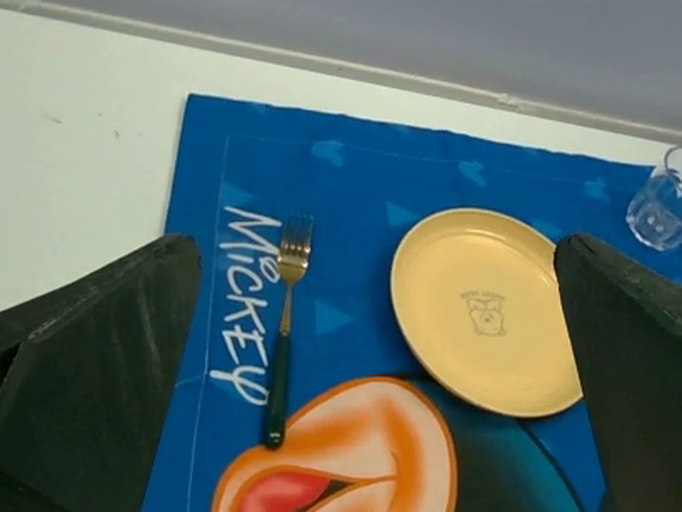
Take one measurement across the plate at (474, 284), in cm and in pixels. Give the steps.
Actual size ≈ 18.7 cm
Edges: (461, 209), (499, 413)
Apparent size = √((499 - 461)² + (413 - 209)²) = 208 px
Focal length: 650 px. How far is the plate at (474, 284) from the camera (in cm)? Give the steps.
Distance = focal length × actual size / apparent size = 650 × 18.7 / 208 = 58.4 cm
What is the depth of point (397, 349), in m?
0.530
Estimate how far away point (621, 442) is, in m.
0.110
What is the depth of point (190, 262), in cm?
14.7
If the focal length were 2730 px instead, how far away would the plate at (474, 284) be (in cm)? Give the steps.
Distance = focal length × actual size / apparent size = 2730 × 18.7 / 208 = 245.4 cm
